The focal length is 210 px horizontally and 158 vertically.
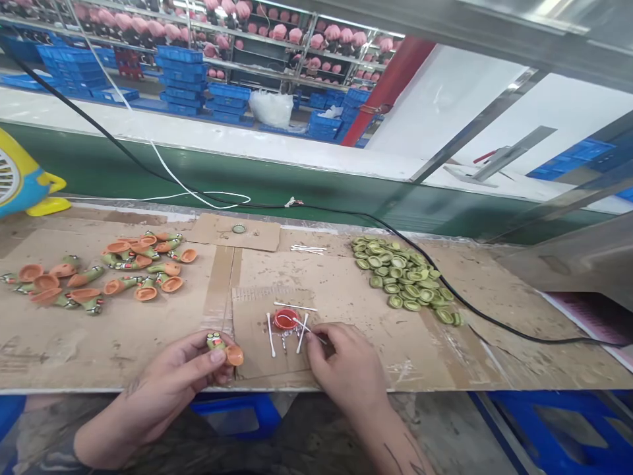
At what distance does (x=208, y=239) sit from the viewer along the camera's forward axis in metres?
0.397

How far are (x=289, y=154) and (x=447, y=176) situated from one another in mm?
799

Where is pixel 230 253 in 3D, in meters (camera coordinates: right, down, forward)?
(-0.179, 0.043, 0.396)

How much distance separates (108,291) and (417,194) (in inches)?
47.10

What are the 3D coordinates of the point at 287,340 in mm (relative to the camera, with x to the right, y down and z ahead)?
(-47, 213, 318)

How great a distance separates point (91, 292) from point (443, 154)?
1.197 metres

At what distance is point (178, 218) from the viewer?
41.2cm

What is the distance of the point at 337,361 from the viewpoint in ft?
0.883

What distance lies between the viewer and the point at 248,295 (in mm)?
345

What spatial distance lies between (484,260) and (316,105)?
5.467m

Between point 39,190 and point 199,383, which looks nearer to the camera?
point 199,383

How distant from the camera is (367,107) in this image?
1.627m

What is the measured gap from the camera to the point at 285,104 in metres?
2.827

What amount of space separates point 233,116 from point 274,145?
2.632m

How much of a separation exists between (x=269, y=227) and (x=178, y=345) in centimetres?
33.2

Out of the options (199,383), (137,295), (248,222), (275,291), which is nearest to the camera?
(199,383)

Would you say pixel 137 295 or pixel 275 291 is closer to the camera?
pixel 137 295

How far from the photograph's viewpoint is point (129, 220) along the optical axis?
0.356 m

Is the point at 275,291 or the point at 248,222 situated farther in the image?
the point at 248,222

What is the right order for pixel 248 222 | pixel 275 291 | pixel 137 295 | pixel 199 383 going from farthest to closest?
pixel 248 222, pixel 275 291, pixel 137 295, pixel 199 383

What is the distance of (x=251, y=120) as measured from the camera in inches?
111.10

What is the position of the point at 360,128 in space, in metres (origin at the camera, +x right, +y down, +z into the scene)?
(0.302, -1.114, 1.745)

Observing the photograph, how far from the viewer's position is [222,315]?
305mm
